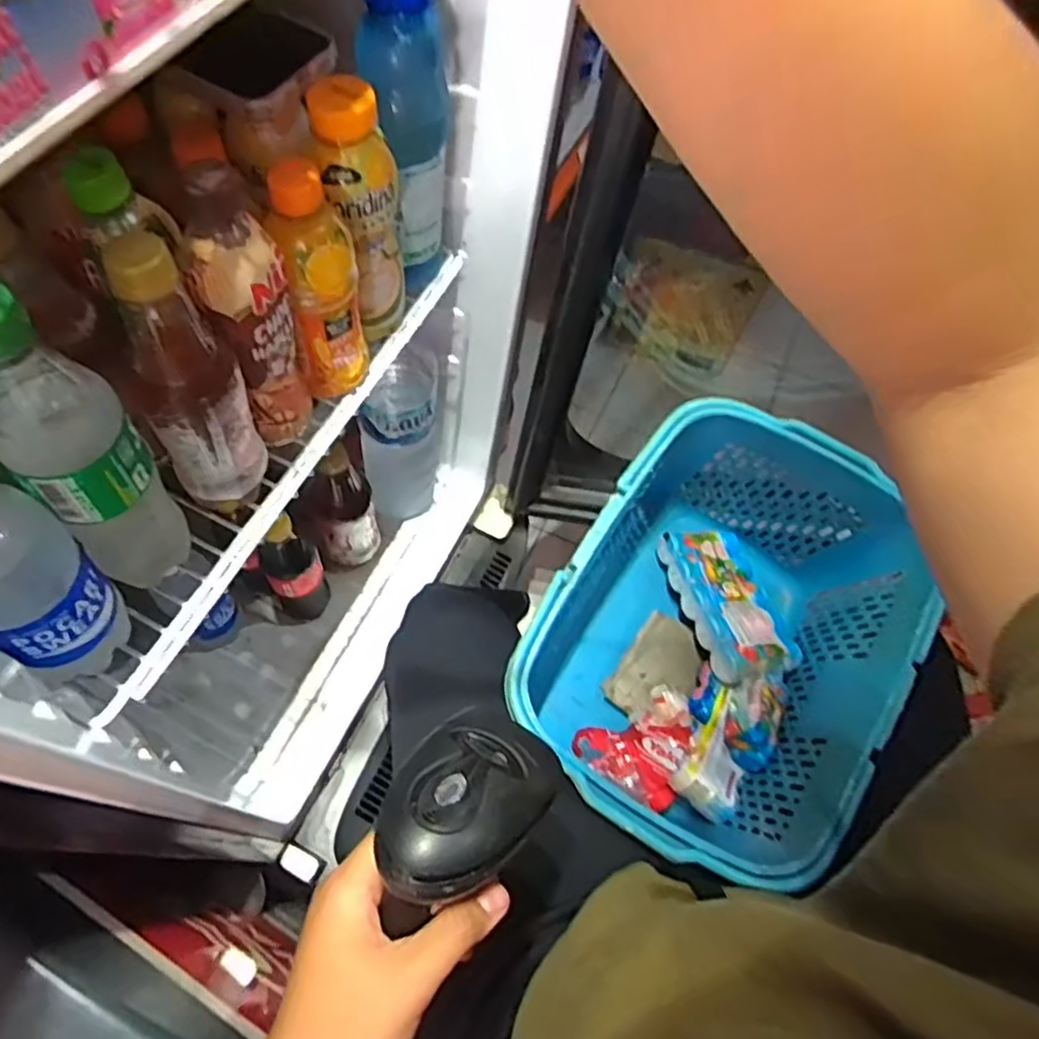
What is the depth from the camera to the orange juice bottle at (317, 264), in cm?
43.6
